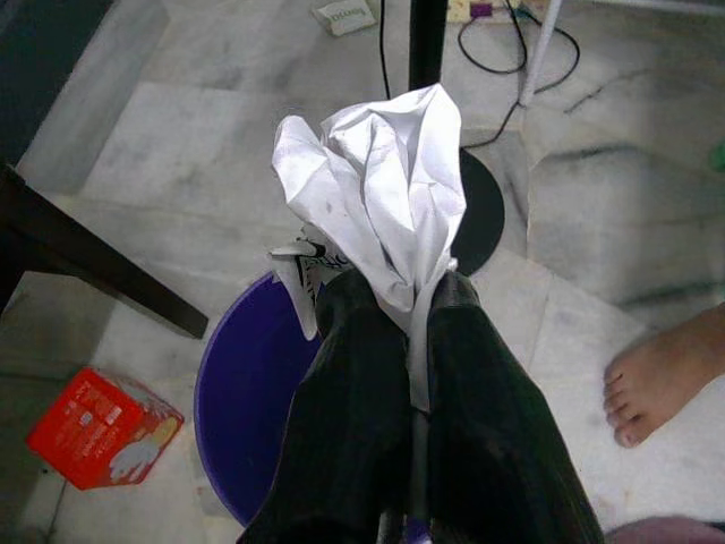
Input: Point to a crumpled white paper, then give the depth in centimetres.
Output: (380, 193), 8 cm
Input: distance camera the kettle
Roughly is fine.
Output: I can't answer that: there isn't a kettle in the photo.
